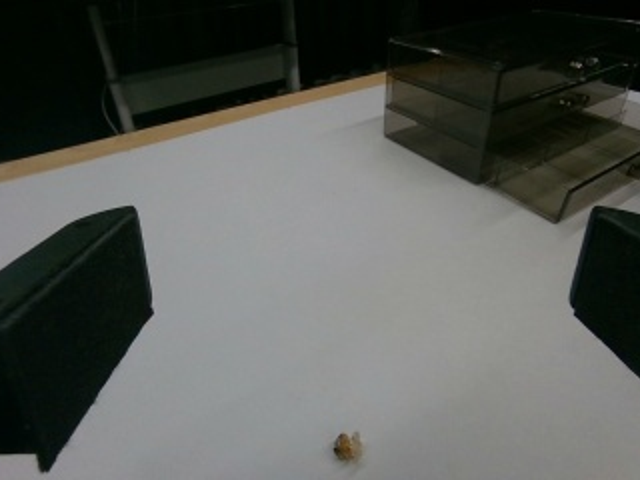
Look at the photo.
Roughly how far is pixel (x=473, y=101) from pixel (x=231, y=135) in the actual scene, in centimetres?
27.6 centimeters
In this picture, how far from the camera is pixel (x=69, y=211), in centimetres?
39.3 centimeters
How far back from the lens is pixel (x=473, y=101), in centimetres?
36.7 centimeters
